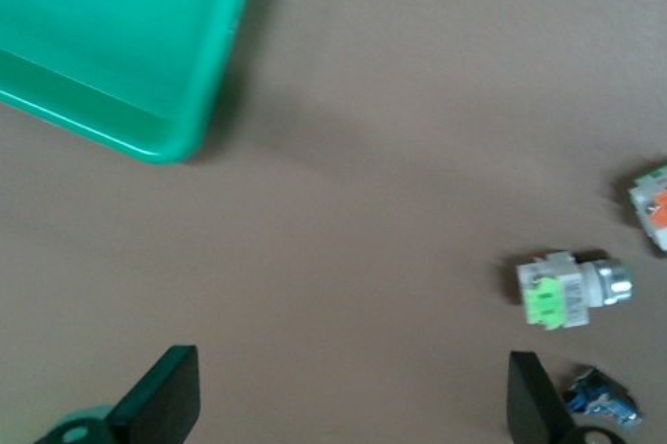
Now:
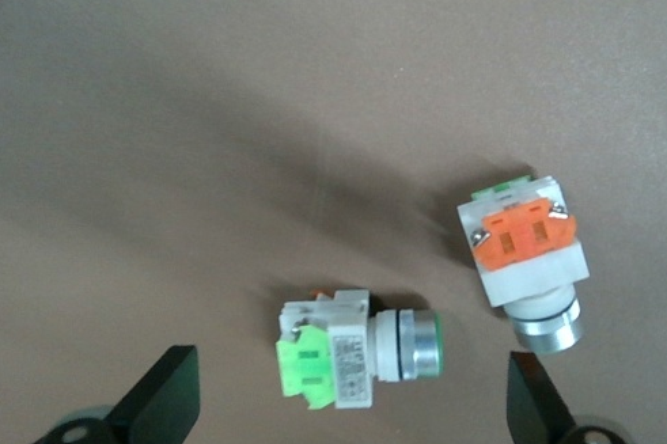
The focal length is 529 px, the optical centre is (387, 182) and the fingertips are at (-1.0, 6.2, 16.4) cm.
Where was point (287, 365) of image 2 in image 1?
[531, 304]
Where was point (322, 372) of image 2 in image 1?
[554, 306]
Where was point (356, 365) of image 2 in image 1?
[577, 298]
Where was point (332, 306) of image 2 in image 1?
[552, 264]
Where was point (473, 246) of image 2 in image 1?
[646, 214]
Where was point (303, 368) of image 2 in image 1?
[542, 305]
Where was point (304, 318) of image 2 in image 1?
[537, 274]
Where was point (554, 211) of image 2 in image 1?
out of view
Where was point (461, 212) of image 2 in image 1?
[633, 194]
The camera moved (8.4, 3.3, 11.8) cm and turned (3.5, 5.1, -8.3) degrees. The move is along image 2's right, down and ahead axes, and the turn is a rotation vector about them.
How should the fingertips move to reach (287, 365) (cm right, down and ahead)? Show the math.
Match in image 1: (531, 304)
Lens distortion: small
Without the rotation = (531, 304) rotated by (-3.5, -5.1, 8.3) degrees = (462, 352)
Parallax in x = 462 - 287 = 175 px
Pixels from centre = 462 - 387 = 75 px
Depth = (focal length · move right - pixels from centre · move ahead) / parallax = (529 · 8.4 - 75 · 11.8) / 175 = (4443.6 - 885) / 175 = 3558.6 / 175 = 20.3 cm
Right of the camera = (x - centre x) · depth / focal length = (287 - 387) · 20.3 / 529 = -3.8 cm
Down from the camera = (y - centre y) · depth / focal length = (365 - 182) · 20.3 / 529 = 7.0 cm
Offset = (right, down, depth) - fingertips = (-3.8, 7.0, 20.3) - (-1.0, 6.2, 16.4) = (-2.8, 0.8, 3.9) cm
Between the fingers? no
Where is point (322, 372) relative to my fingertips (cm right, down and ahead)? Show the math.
Match in image 1: (554, 306)
Lens distortion: small
Without the rotation = (554, 306) rotated by (-3.5, -5.1, 8.3) degrees = (484, 357)
Parallax in x = 484 - 322 = 162 px
Pixels from centre = 484 - 387 = 97 px
Depth = (focal length · move right - pixels from centre · move ahead) / parallax = (529 · 8.4 - 97 · 11.8) / 162 = (4443.6 - 1144.6) / 162 = 3299 / 162 = 20.4 cm
Right of the camera = (x - centre x) · depth / focal length = (322 - 387) · 20.4 / 529 = -2.5 cm
Down from the camera = (y - centre y) · depth / focal length = (372 - 182) · 20.4 / 529 = 7.3 cm
Offset = (right, down, depth) - fingertips = (-2.5, 7.3, 20.4) - (-1.0, 6.2, 16.4) = (-1.5, 1.1, 4.0) cm
Between the fingers? no
